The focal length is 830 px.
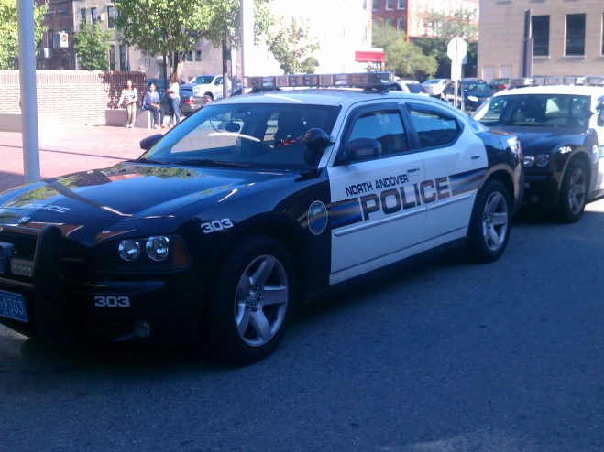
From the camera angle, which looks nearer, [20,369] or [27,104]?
[20,369]

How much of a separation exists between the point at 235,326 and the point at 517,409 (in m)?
1.66

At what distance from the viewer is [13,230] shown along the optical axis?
472cm

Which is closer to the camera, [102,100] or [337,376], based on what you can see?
[337,376]

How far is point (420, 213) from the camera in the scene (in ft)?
21.5

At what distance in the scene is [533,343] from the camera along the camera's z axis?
5515 mm

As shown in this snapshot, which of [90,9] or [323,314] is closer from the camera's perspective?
[323,314]

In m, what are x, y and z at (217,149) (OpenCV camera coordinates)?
(-0.62, -0.57, 6.18)

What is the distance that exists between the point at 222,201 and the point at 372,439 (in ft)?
5.48

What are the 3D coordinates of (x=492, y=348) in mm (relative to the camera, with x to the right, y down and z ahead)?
(1252, 803, 5427)

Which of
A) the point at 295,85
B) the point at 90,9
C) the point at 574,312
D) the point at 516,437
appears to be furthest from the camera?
the point at 90,9

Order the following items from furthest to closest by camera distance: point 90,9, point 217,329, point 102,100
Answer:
point 90,9, point 102,100, point 217,329

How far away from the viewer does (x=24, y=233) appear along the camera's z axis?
4659mm

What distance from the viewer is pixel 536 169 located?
9.52m

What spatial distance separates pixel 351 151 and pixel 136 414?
95.0 inches

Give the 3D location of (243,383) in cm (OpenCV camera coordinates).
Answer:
(-34, 92, 482)

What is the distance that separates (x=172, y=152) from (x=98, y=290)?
2034 millimetres

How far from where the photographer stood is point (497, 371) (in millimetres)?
4999

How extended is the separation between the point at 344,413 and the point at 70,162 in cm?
1226

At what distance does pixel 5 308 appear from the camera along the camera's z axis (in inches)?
189

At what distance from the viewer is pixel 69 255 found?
4.63m

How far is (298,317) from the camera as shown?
6.17m

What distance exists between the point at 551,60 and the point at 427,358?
60238 millimetres
